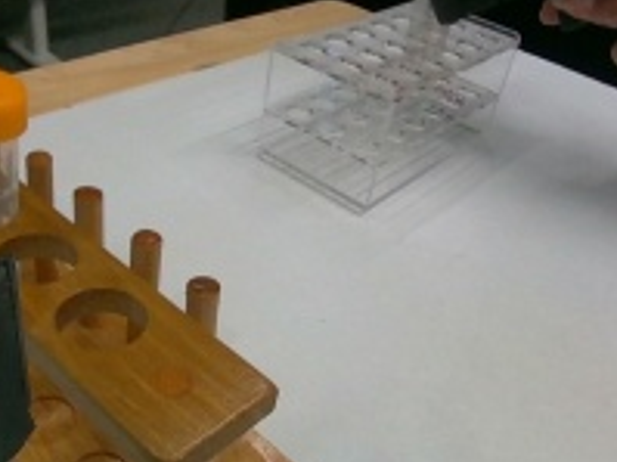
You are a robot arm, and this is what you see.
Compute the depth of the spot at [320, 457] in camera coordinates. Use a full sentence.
As far as I can tell, the spot at [320, 457] is 25 cm from the camera.

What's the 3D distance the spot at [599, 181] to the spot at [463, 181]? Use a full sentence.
The 3D distance between the spot at [599, 181] and the spot at [463, 181] comes to 10 cm.

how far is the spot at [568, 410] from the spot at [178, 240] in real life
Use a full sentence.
A string stretched from the spot at [178, 240] to the spot at [568, 410] would measure 20 cm.

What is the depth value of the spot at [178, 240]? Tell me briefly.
The spot at [178, 240] is at a depth of 33 cm.

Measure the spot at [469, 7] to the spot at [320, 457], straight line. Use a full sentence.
The real-world distance between the spot at [469, 7] and the spot at [320, 457] is approximately 28 cm.

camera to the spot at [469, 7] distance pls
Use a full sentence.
The camera sees the spot at [469, 7] at a depth of 40 cm.

